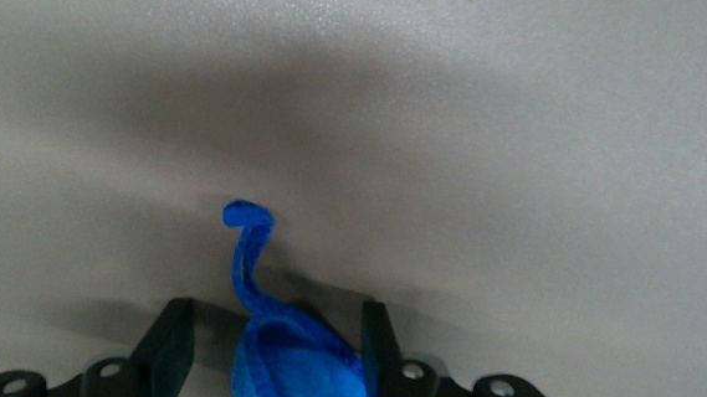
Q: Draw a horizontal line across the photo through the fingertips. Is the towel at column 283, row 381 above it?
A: no
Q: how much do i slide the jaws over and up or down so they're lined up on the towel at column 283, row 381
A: 0.002m to the right, then 0.004m down
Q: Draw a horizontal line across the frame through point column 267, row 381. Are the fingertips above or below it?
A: above
